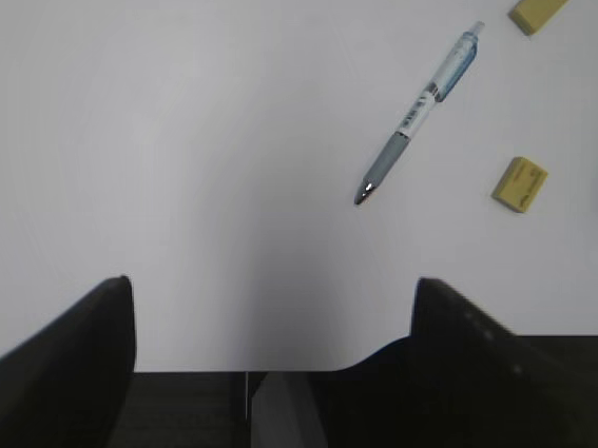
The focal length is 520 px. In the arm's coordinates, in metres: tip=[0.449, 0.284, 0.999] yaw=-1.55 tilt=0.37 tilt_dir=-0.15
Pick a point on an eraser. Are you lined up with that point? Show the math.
Eraser: at (542, 2)
Where the gripper would land: (242, 222)
Error right in the image ≈ 0.196 m
Error up in the image ≈ 0.149 m
Image right, in the arm's axes = (cos(yaw), sin(yaw)) = (cos(-1.55), sin(-1.55)) = (0.021, -1.000)
Image up, in the arm's axes = (-sin(yaw), cos(yaw)) = (1.000, 0.021)
Move = error right × image right + error up × image up = 0.196 × (0.021, -1.000) + 0.149 × (1.000, 0.021) = (0.153, -0.193) m
Target = tip + move = (0.449, 0.284) + (0.153, -0.193) = (0.602, 0.091) m
Length of the move = √(0.153² + (-0.193)²) = 0.246 m
Lined up (within 0.02 m)? 0.246 ≥ 0.02, so no
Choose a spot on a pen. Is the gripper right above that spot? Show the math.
Pen: at (463, 53)
Where the gripper would land: (242, 222)
Error right in the image ≈ 0.144 m
Error up in the image ≈ 0.115 m
Image right, in the arm's axes = (cos(yaw), sin(yaw)) = (cos(-1.55), sin(-1.55)) = (0.021, -1.000)
Image up, in the arm's axes = (-sin(yaw), cos(yaw)) = (1.000, 0.021)
Move = error right × image right + error up × image up = 0.144 × (0.021, -1.000) + 0.115 × (1.000, 0.021) = (0.118, -0.142) m
Target = tip + move = (0.449, 0.284) + (0.118, -0.142) = (0.567, 0.142) m
Length of the move = √(0.118² + (-0.142)²) = 0.185 m
Lined up (within 0.02 m)? 0.185 ≥ 0.02, so no
